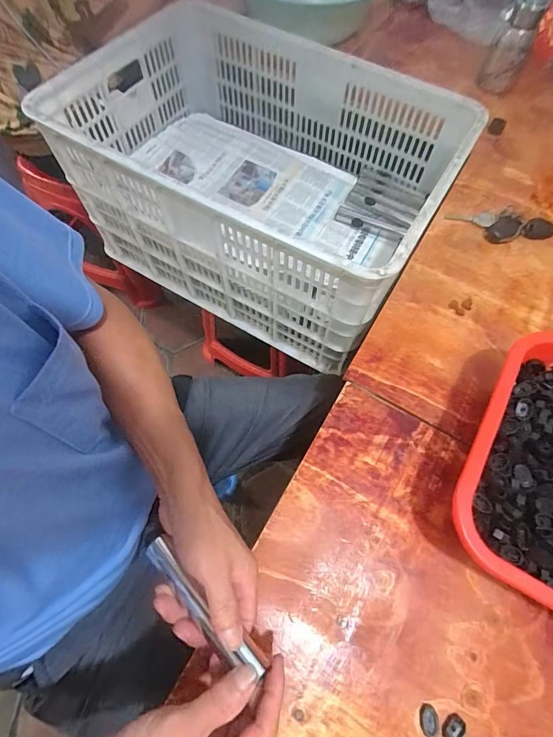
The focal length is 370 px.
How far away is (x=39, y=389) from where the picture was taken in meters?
0.26

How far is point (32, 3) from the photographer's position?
0.61 meters

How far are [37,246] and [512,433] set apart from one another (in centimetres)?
45.7

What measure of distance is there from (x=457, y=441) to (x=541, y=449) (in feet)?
0.29

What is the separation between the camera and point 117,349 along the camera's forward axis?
37.7 cm

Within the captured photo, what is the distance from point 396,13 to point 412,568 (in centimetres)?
97.3

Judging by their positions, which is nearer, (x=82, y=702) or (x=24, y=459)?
(x=24, y=459)

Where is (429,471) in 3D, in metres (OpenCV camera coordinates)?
(0.174, 0.117, 0.418)

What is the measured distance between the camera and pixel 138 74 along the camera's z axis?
0.66 metres

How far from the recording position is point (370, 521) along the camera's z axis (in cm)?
39.7

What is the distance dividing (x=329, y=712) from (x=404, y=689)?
0.07 meters

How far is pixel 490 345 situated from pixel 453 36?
26.98 inches

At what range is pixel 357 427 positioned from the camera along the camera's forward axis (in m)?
0.44

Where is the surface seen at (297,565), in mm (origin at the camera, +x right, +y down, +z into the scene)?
(22, 201, 381)

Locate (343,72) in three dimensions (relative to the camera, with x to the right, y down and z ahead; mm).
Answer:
(116, -513, 633)

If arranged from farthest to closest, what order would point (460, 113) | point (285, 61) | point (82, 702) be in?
point (285, 61)
point (460, 113)
point (82, 702)

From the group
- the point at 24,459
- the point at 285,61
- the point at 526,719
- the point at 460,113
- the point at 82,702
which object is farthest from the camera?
the point at 285,61

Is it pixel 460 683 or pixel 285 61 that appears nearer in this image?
pixel 460 683

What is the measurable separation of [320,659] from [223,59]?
927mm

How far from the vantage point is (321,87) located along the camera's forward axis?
70.3 cm

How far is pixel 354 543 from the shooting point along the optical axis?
0.39 meters

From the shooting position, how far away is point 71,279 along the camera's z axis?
12.95 inches

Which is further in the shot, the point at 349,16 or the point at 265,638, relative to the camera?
the point at 349,16
